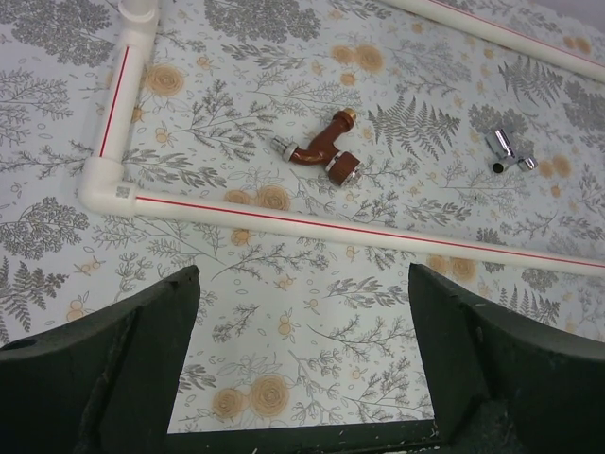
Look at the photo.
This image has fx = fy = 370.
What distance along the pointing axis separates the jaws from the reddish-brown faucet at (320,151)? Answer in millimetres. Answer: 258 mm.
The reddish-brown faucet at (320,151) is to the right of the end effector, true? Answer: Yes.
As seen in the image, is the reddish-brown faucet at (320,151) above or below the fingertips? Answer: Above.
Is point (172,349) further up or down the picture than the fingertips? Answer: Down.
